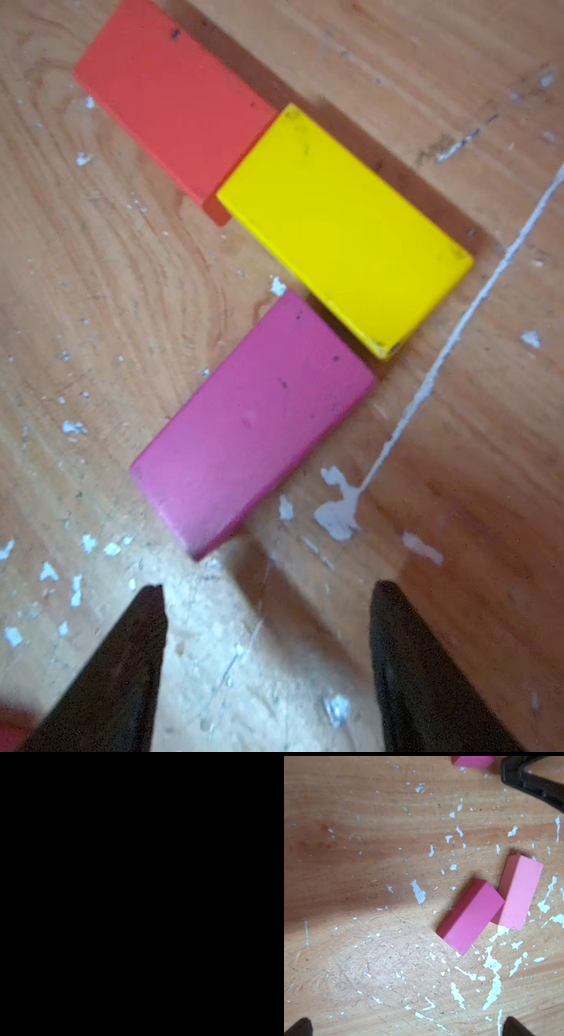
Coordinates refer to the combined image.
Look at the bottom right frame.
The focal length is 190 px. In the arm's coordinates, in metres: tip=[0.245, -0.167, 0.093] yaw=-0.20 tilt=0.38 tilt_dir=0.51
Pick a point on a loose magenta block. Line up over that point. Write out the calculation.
Loose magenta block: pixel (470, 916)
Going straight down, the gripper lands at: (381, 961)
Gap right in the image ~ 0.075 m
Gap up in the image ~ 0.036 m
Image right, in the arm's axes = (cos(yaw), sin(yaw)) = (cos(-0.20), sin(-0.20)) = (0.980, -0.199)
Image up, in the arm's axes = (-sin(yaw), cos(yaw)) = (0.199, 0.980)
Move = gap right * image right + gap up * image up = 0.075 * (0.980, -0.199) + 0.036 * (0.199, 0.980) = (0.081, 0.020) m
New position = tip + move = (0.245, -0.167) + (0.081, 0.020) = (0.326, -0.147) m
Distance to move = sqrt(0.081**2 + 0.020**2) = 0.083 m
Already lined up (within 0.02 m)? 0.083 >= 0.02, so no
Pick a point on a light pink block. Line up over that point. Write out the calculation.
Light pink block: pixel (518, 893)
Going straight down, the gripper lands at: (381, 961)
Gap right in the image ~ 0.122 m
Gap up in the image ~ 0.053 m
Image right, in the arm's axes = (cos(yaw), sin(yaw)) = (cos(-0.20), sin(-0.20)) = (0.980, -0.199)
Image up, in the arm's axes = (-sin(yaw), cos(yaw)) = (0.199, 0.980)
Move = gap right * image right + gap up * image up = 0.122 * (0.980, -0.199) + 0.053 * (0.199, 0.980) = (0.130, 0.028) m
New position = tip + move = (0.245, -0.167) + (0.130, 0.028) = (0.375, -0.139) m
Distance to move = sqrt(0.130**2 + 0.028**2) = 0.133 m
Already lined up (within 0.02 m)? 0.133 >= 0.02, so no
